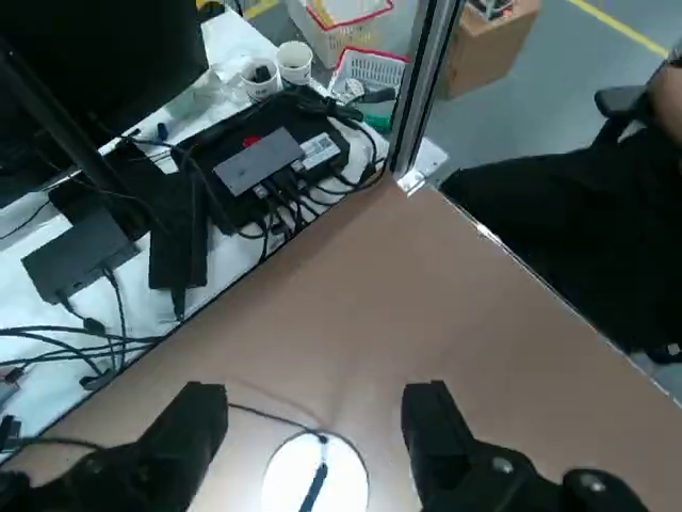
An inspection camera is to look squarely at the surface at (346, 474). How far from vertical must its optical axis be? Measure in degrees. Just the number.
1
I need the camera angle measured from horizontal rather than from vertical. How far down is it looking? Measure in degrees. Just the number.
67
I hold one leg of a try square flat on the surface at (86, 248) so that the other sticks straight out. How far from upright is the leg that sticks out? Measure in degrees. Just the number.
2
